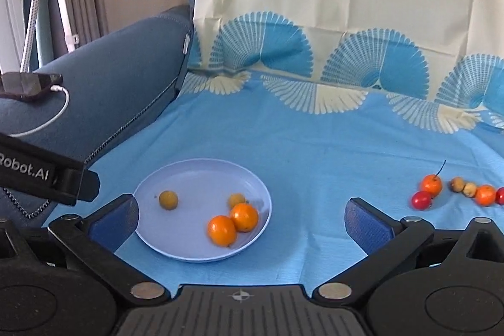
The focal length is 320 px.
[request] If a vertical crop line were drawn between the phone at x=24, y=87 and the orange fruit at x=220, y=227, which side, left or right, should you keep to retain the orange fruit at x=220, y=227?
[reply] right
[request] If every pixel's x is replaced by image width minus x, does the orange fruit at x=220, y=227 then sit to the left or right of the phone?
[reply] left
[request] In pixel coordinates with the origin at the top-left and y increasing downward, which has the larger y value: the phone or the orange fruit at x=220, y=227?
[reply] the orange fruit
